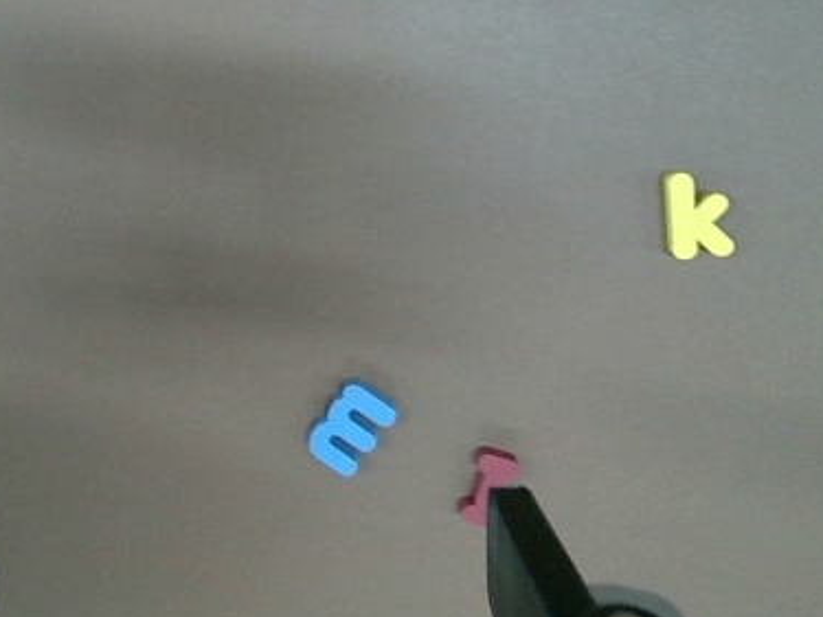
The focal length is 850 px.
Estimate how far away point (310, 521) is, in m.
0.361
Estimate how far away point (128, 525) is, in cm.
37.1
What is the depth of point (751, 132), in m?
0.316
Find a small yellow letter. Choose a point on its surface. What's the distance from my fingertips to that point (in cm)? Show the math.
Where the fingertips would meet: pixel (238, 501), depth ≈ 16.4 cm
Small yellow letter: pixel (692, 220), depth ≈ 31.7 cm
Ahead = object depth - fingertip depth = 31.7 - 16.4 = 15.3 cm
Right of the fingertips ≈ 16.0 cm
Down from the fingertips ≈ -4.9 cm
Total distance = sqrt(ahead^2 + right^2 + down^2) = sqrt(15.3^2 + 16.0^2 + (-4.9)^2) = 22.7 cm
